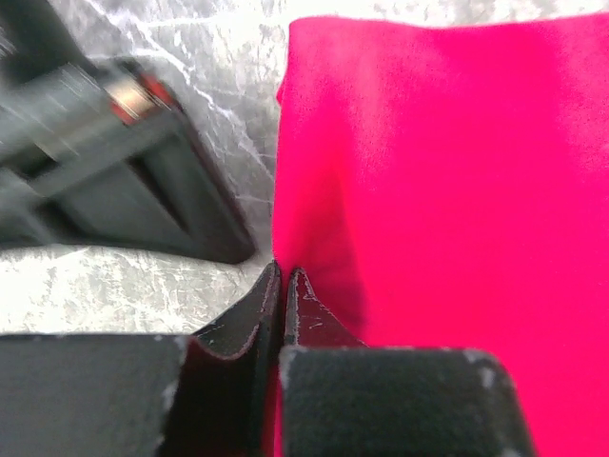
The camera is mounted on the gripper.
lens-to-shirt at <447, 189> distance: 17.0 cm
pixel <461, 208> distance from viewpoint: 16.9 cm
which nearer pixel <343, 268> vs pixel <151, 305>: pixel <343, 268>
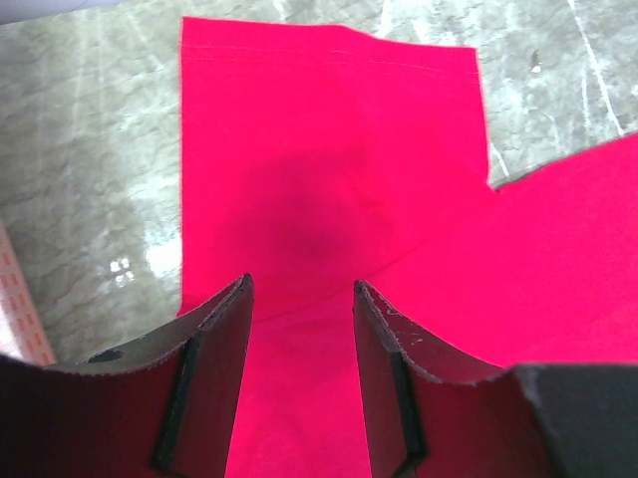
lens-to-pixel <187, 64> distance: 22.0 cm
the sleeve at <329, 149> distance from viewpoint: 23.7 cm
